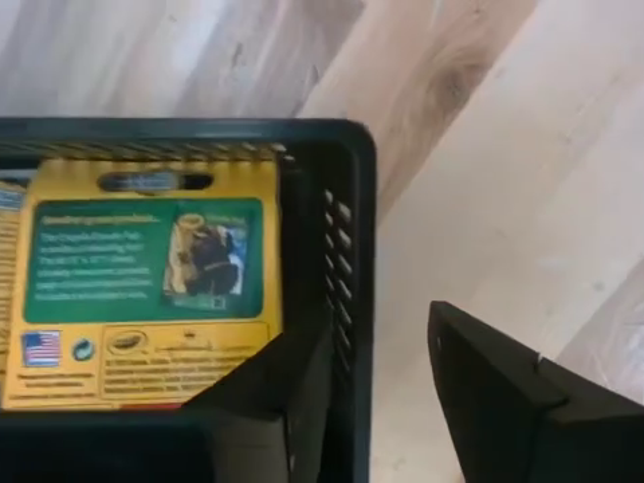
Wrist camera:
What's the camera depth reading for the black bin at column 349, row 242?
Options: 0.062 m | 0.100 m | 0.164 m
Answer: 0.100 m
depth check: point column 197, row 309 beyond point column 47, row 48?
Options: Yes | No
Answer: No
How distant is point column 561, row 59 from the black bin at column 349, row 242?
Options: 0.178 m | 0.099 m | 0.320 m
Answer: 0.099 m
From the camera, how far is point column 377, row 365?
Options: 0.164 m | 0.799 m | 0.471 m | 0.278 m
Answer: 0.164 m
